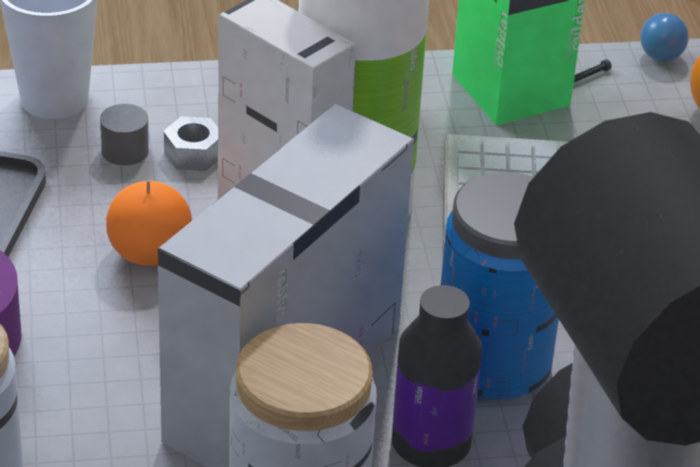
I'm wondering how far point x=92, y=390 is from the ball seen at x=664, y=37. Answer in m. 0.57
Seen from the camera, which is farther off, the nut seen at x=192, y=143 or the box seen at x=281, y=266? nut
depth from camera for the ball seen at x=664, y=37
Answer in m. 1.67
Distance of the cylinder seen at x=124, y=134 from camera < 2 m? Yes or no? Yes.
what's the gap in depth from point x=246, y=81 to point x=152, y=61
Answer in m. 1.65
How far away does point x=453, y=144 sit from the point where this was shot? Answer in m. 1.57
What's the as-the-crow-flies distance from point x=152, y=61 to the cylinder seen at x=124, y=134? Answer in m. 1.54
